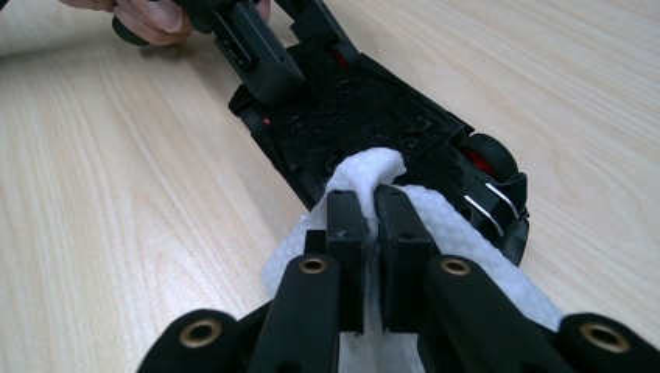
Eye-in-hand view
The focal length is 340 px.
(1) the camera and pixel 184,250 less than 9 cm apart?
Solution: no
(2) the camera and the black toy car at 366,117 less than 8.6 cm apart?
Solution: no
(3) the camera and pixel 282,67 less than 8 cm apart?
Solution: no
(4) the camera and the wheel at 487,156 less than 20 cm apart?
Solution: yes
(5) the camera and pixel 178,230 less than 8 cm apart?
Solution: no
